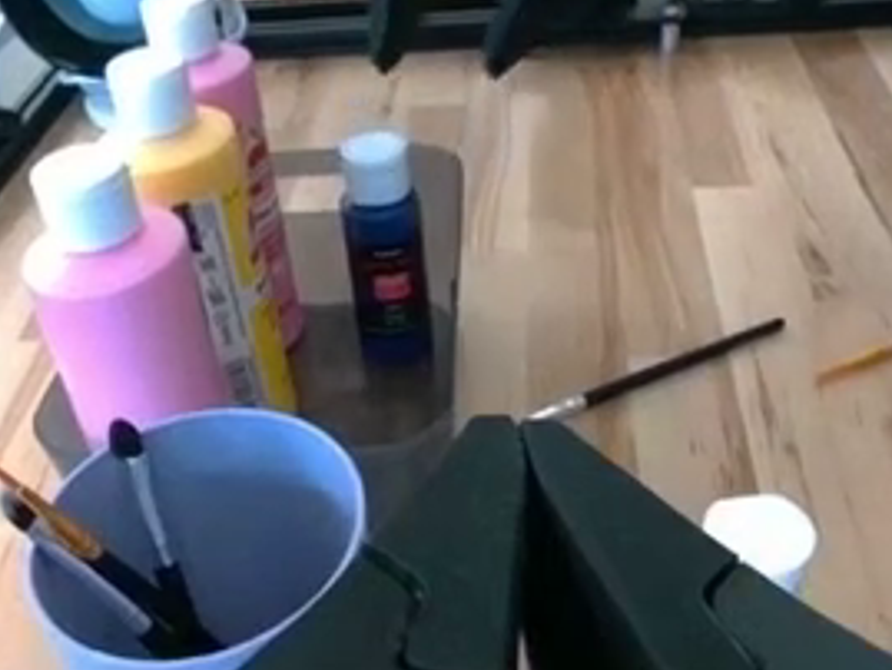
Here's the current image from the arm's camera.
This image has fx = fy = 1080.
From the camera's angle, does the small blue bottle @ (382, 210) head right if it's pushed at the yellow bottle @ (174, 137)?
no

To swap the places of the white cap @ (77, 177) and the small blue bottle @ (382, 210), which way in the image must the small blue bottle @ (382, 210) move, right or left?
left

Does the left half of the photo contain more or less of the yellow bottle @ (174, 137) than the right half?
more

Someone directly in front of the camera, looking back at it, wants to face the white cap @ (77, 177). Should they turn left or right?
right

